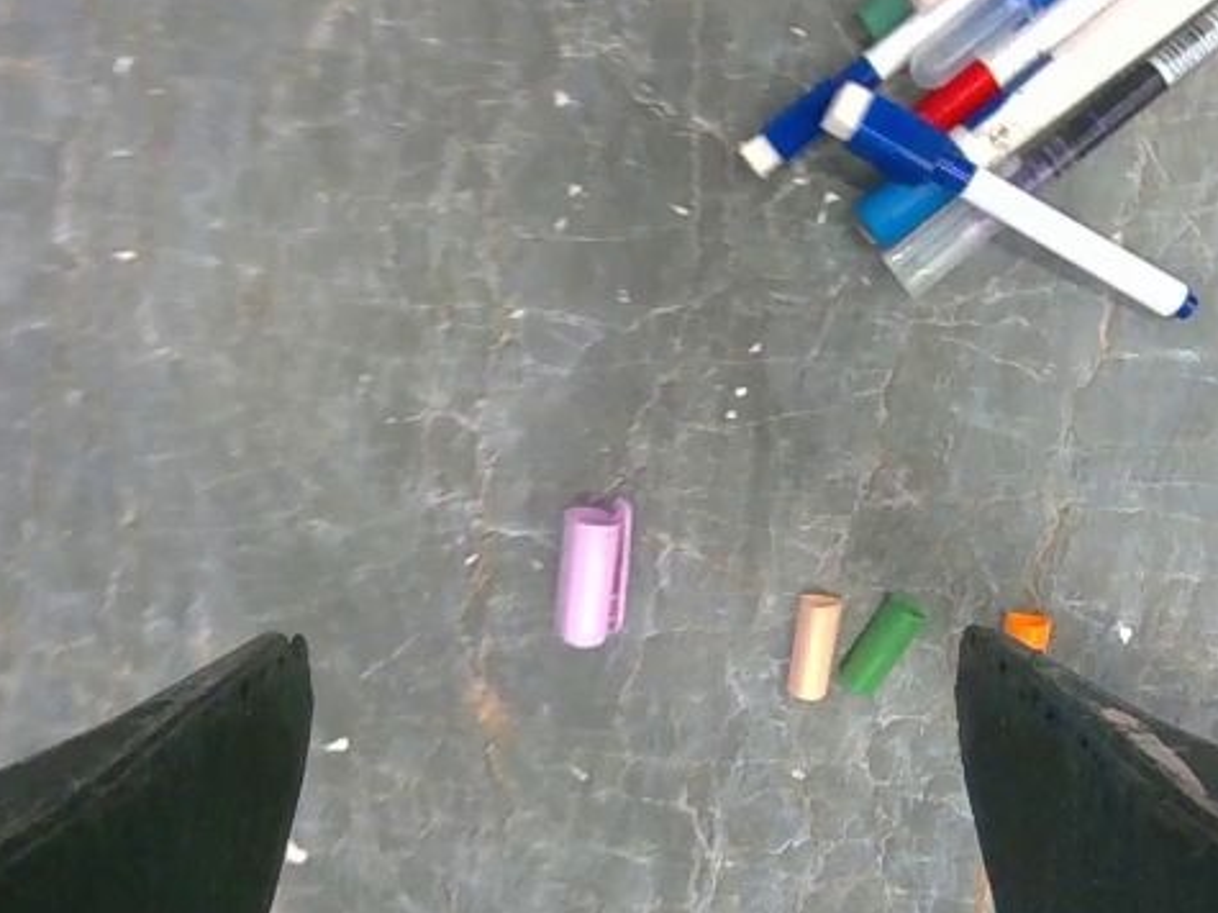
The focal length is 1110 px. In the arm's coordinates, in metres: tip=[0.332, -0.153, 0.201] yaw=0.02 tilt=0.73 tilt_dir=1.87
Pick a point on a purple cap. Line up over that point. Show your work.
Purple cap: at (598, 524)
Going straight down, the gripper lands at: (786, 462)
Gap right in the image ≈ -0.053 m
Gap up in the image ≈ -0.017 m
Image right, in the arm's axes = (cos(yaw), sin(yaw)) = (cos(0.02), sin(0.02)) = (1.000, 0.020)
Image up, in the arm's axes = (-sin(yaw), cos(yaw)) = (-0.020, 1.000)
Move = gap right × image right + gap up × image up = -0.053 × (1.000, 0.020) + (-0.017) × (-0.020, 1.000) = (-0.053, -0.018) m
Target = tip + move = (0.332, -0.153) + (-0.053, -0.018) = (0.279, -0.171) m
Length of the move = √((-0.053)² + (-0.018)²) = 0.056 m
Lined up before the move (within 0.02 m)? 0.056 ≥ 0.02, so no
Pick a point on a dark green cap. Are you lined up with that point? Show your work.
Dark green cap: at (885, 637)
Going straight down, the gripper lands at: (786, 462)
Gap right in the image ≈ 0.031 m
Gap up in the image ≈ -0.050 m
Image right, in the arm's axes = (cos(yaw), sin(yaw)) = (cos(0.02), sin(0.02)) = (1.000, 0.020)
Image up, in the arm's axes = (-sin(yaw), cos(yaw)) = (-0.020, 1.000)
Move = gap right × image right + gap up × image up = 0.031 × (1.000, 0.020) + (-0.050) × (-0.020, 1.000) = (0.032, -0.049) m
Target = tip + move = (0.332, -0.153) + (0.032, -0.049) = (0.364, -0.202) m
Length of the move = √(0.032² + (-0.049)²) = 0.059 m
Lined up (within 0.02 m)? 0.059 ≥ 0.02, so no
